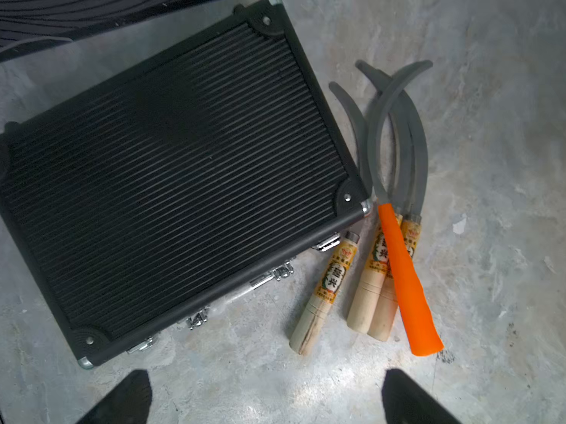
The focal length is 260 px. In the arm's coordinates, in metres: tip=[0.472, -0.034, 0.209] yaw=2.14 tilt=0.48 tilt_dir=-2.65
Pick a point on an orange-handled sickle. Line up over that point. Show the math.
Orange-handled sickle: at (424, 338)
Spot straight below the gripper: (258, 283)
Gap right in the picture ≈ 0.161 m
Gap up in the picture ≈ -0.046 m
Picture right, in the arm's axes = (cos(yaw), sin(yaw)) = (cos(2.14), sin(2.14)) = (-0.539, 0.842)
Picture up, in the arm's axes = (-sin(yaw), cos(yaw)) = (-0.842, -0.539)
Move = gap right × picture right + gap up × picture up = 0.161 × (-0.539, 0.842) + (-0.046) × (-0.842, -0.539) = (-0.048, 0.160) m
New position = tip + move = (0.472, -0.034) + (-0.048, 0.160) = (0.424, 0.126) m
Length of the move = √((-0.048)² + 0.160²) = 0.167 m
Already lined up (within 0.02 m)? 0.167 ≥ 0.02, so no
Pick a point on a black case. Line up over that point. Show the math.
Black case: at (159, 189)
Spot straight below the gripper: (258, 283)
Gap right in the picture ≈ -0.087 m
Gap up in the picture ≈ 0.087 m
Picture right, in the arm's axes = (cos(yaw), sin(yaw)) = (cos(2.14), sin(2.14)) = (-0.539, 0.842)
Picture up, in the arm's axes = (-sin(yaw), cos(yaw)) = (-0.842, -0.539)
Move = gap right × picture right + gap up × picture up = -0.087 × (-0.539, 0.842) + 0.087 × (-0.842, -0.539) = (-0.026, -0.120) m
New position = tip + move = (0.472, -0.034) + (-0.026, -0.120) = (0.446, -0.154) m
Length of the move = √((-0.026)² + (-0.120)²) = 0.123 m
Already lined up (within 0.02 m)? 0.123 ≥ 0.02, so no
